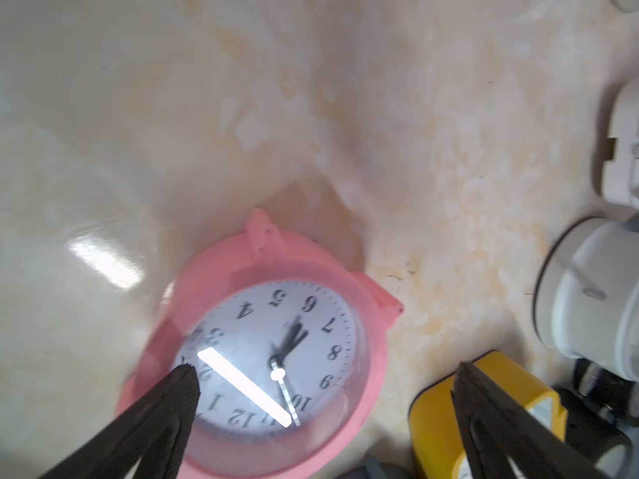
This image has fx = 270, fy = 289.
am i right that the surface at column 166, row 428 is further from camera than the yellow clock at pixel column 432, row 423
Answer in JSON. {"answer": false}
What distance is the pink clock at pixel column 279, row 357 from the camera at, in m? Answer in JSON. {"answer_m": 0.119}
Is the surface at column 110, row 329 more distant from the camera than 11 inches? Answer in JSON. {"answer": false}
